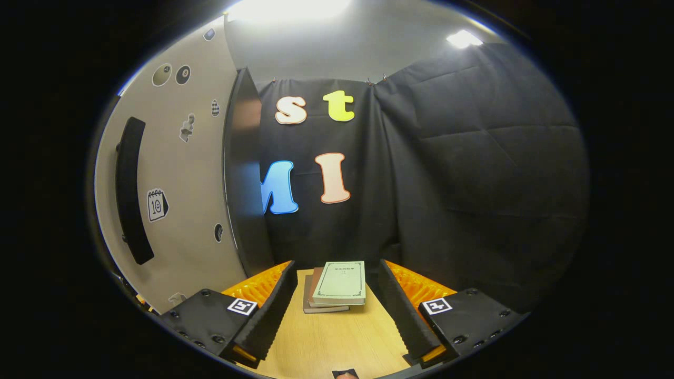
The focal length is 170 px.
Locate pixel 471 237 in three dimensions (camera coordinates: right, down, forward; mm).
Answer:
(582, 219, 546)

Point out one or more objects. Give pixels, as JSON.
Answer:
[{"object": "open cabinet door", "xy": [174, 210]}, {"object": "tabletop", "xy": [326, 347]}]

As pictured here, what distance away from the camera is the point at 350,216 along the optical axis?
943 millimetres

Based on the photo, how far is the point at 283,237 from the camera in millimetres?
869

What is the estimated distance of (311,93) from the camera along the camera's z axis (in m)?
0.888

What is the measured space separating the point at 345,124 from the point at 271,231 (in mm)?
819

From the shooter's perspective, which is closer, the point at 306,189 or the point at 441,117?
the point at 441,117

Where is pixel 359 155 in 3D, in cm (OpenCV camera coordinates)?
(12.4, -25.0, 93.8)

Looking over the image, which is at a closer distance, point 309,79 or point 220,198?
point 220,198

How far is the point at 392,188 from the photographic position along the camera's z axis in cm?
91.4

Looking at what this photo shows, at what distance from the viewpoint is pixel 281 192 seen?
855mm

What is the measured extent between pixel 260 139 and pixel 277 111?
0.213 m

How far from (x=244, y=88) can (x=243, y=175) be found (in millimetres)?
322

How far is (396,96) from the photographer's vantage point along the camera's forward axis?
0.802m

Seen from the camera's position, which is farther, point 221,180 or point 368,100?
point 368,100

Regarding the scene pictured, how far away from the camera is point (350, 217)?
943 mm

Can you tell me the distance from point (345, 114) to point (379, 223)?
76.8cm

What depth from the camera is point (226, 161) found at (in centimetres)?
33.6
